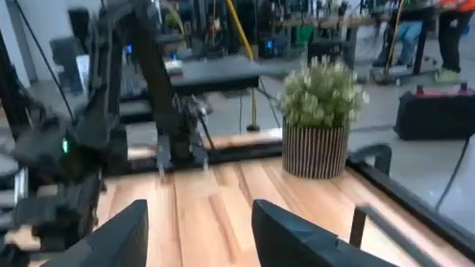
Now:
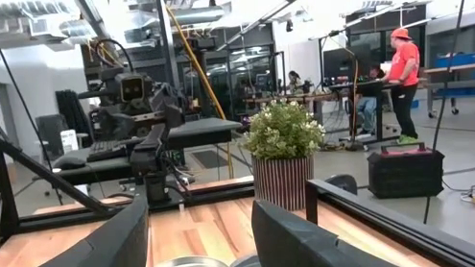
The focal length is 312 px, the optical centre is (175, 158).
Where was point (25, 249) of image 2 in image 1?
hidden
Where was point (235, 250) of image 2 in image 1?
hidden
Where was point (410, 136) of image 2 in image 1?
[451, 70]
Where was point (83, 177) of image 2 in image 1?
hidden
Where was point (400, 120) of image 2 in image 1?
[443, 52]
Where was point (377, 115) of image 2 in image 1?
[419, 45]
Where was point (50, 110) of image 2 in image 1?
[64, 30]
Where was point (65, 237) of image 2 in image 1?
hidden
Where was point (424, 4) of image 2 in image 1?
out of view
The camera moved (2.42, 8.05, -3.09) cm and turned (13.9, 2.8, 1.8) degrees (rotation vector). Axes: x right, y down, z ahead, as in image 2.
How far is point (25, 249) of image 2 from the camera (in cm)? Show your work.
In image 1: hidden, so can't triangulate
Depth ≈ 65.9 cm
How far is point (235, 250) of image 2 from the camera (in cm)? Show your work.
In image 1: hidden, so can't triangulate
Depth ≈ 53.7 cm
